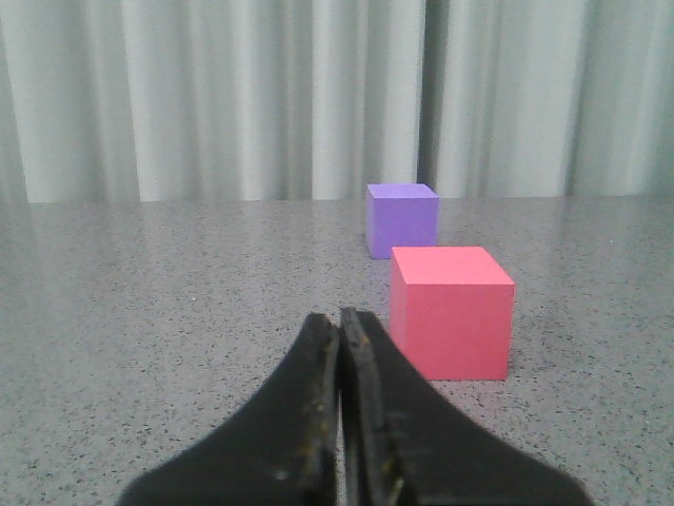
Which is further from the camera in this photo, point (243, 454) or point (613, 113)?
point (613, 113)

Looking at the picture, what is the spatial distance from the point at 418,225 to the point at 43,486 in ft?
1.146

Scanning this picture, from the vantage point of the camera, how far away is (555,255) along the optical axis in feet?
1.653

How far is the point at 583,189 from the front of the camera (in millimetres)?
771

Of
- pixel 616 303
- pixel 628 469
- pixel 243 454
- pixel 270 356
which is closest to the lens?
pixel 243 454

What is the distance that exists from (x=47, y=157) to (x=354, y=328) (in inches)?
27.12

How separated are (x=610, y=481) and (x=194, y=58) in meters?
0.637

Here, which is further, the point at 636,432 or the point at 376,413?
the point at 636,432

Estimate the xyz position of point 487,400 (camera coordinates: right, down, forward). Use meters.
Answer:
(0.082, 0.093, 0.285)

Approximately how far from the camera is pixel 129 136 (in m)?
0.689

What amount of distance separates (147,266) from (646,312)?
1.358 feet

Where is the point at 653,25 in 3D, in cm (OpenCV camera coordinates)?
(40.9, -26.4, 67.4)

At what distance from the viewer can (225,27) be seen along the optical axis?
2.159 ft

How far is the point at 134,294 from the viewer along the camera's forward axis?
1.360 feet

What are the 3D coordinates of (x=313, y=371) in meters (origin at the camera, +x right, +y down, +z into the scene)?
(-0.004, 0.025, 0.091)

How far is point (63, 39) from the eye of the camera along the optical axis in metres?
0.648

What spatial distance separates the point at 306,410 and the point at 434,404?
0.019 meters

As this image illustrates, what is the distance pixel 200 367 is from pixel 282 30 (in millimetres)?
497

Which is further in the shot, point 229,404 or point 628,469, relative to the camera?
point 229,404

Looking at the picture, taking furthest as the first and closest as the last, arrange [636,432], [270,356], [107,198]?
1. [107,198]
2. [270,356]
3. [636,432]

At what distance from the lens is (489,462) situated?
63 millimetres

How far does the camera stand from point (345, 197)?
0.728 m

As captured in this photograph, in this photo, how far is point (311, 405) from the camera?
0.078m
